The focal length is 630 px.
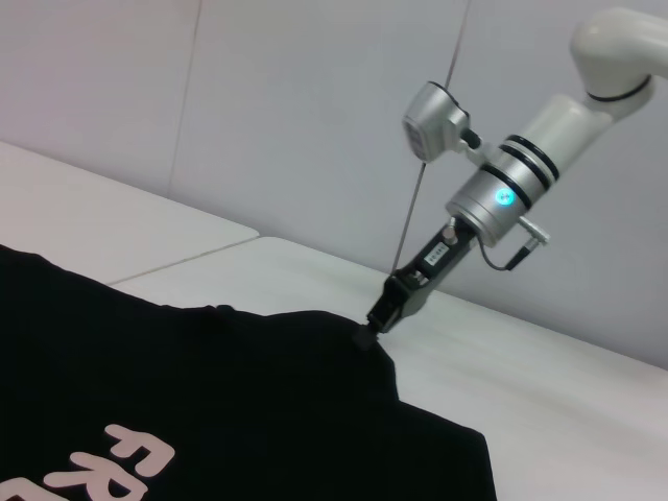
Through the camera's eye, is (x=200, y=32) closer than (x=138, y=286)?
No

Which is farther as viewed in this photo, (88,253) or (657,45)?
(88,253)

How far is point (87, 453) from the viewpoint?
35.4 centimetres

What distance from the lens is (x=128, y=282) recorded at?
1.993 feet

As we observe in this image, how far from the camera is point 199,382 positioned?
1.489 ft

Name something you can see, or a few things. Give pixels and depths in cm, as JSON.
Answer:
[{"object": "pale wall", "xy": [262, 104], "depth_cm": 85.5}]

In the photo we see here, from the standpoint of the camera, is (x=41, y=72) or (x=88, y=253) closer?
(x=88, y=253)

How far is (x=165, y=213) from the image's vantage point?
861mm

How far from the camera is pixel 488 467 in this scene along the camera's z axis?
1.436 ft

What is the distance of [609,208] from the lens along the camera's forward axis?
748 millimetres

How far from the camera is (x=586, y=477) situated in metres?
0.47

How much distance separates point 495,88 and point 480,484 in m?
0.49

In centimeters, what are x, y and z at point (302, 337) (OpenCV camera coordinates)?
(-2.2, 7.5, 56.5)

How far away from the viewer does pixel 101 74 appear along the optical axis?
3.024 ft

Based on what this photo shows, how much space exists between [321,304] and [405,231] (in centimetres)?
20.7

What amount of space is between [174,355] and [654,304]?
57.1 centimetres

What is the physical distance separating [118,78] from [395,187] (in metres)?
0.43

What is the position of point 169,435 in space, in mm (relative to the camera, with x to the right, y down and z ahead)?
(-95, 111, 388)
